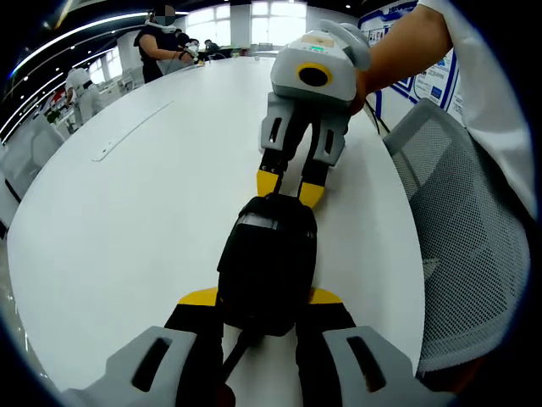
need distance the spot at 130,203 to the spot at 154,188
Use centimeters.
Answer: 4.1 cm
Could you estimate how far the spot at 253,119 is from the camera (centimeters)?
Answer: 32.6 cm
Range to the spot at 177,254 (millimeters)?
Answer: 154 mm
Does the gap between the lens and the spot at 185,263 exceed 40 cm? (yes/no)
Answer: no
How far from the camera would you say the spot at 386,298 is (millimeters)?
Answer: 132 mm
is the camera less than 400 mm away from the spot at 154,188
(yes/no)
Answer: yes
